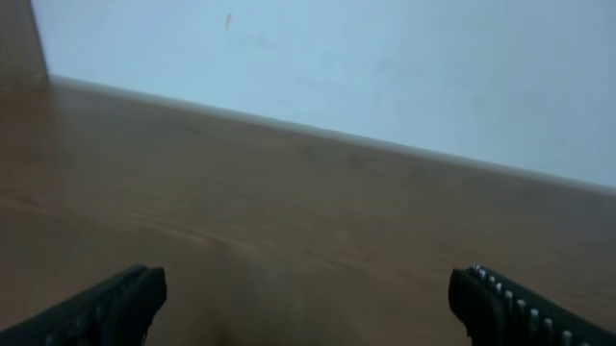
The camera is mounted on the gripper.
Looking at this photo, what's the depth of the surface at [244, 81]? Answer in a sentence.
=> That's 58.2 cm.
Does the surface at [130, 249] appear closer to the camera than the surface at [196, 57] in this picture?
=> Yes
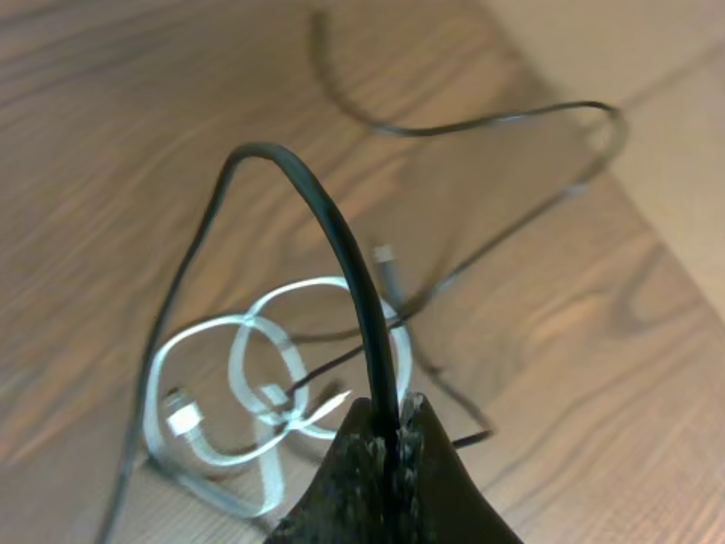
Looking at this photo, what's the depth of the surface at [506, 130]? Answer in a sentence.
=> That's 42.6 cm.
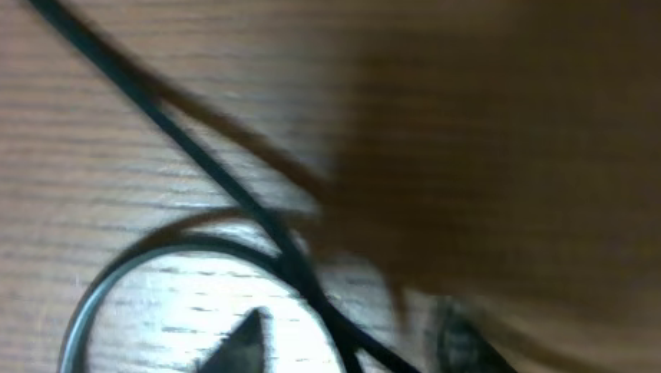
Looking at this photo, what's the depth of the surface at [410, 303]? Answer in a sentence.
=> That's 11.5 cm.
